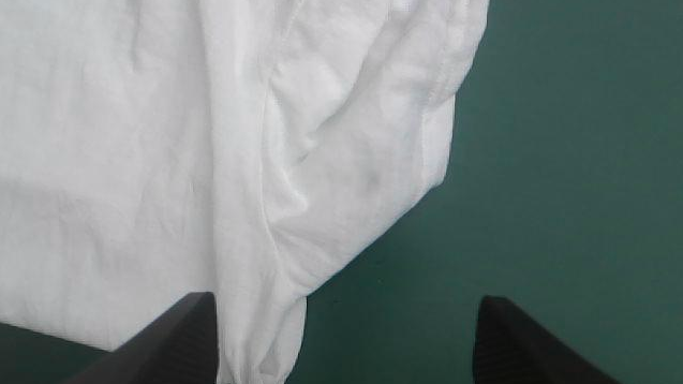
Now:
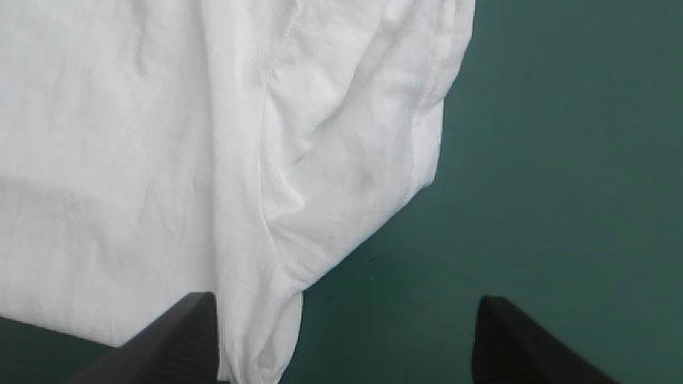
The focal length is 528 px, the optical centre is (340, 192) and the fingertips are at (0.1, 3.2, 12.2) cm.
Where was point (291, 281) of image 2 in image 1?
[294, 286]
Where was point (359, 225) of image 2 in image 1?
[366, 228]
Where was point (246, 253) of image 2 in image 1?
[247, 257]
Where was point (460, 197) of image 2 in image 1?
[472, 198]
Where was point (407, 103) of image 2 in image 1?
[416, 99]
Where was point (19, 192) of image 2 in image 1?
[11, 193]
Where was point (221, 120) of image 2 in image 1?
[220, 118]
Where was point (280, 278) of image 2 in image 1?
[283, 283]
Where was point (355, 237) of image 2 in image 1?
[361, 241]
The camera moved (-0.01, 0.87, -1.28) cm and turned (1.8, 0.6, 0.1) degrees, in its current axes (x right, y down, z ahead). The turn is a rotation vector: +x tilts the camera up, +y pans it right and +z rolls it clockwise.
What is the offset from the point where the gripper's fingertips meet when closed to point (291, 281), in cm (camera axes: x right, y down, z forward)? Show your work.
Same point in image 1: (294, 286)
Lens distortion: small
Corrected for the turn = (294, 286) rotated by (-1.8, -0.6, -0.1) degrees = (288, 303)
Shift in y = 303 - 281 = 22 px
Pixels from centre = 303 - 192 = 111 px
Depth = (focal length · move down - pixels from centre · move ahead) / shift = (528 · 0.87 - 111 · (-1.28)) / 22 = (459.36 - (-142.08)) / 22 = 601.44 / 22 = 27.3 cm
Right of the camera = (x - centre x) · depth / focal length = (291 - 340) · 27.3 / 528 = -2.5 cm
Down from the camera = (y - centre y) · depth / focal length = (281 - 192) · 27.3 / 528 = 4.6 cm
From the fingertips = (right, down, depth) - fingertips = (-2.5, 4.6, 27.3) - (0.1, 3.2, 12.2) = (-2.6, 1.4, 15.1) cm
Would closing now pinch that exact spot? no
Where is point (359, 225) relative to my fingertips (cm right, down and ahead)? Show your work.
Same point in image 1: (366, 228)
Lens distortion: small
Corrected for the turn = (366, 228) rotated by (-1.8, -0.6, -0.1) degrees = (361, 245)
Shift in y = 245 - 225 = 20 px
Pixels from centre = 245 - 192 = 53 px
Depth = (focal length · move down - pixels from centre · move ahead) / shift = (528 · 0.87 - 53 · (-1.28)) / 20 = (459.36 - (-67.84)) / 20 = 527.2 / 20 = 26.4 cm
Right of the camera = (x - centre x) · depth / focal length = (359 - 340) · 26.4 / 528 = 0.9 cm
Down from the camera = (y - centre y) · depth / focal length = (225 - 192) · 26.4 / 528 = 1.6 cm
From the fingertips = (right, down, depth) - fingertips = (0.9, 1.6, 26.4) - (0.1, 3.2, 12.2) = (0.8, -1.6, 14.2) cm
Would closing now pinch that exact spot? no
